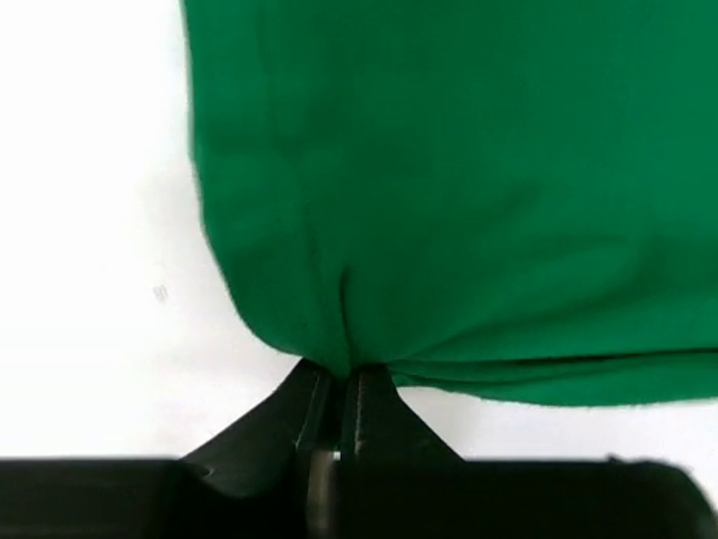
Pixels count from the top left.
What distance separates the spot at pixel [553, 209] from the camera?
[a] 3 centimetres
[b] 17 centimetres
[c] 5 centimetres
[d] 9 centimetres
b
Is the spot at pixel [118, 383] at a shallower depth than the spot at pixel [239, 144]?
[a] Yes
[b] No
b
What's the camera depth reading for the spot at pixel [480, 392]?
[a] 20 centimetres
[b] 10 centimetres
a
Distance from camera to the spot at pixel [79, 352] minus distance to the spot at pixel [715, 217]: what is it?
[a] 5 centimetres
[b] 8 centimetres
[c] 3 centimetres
b
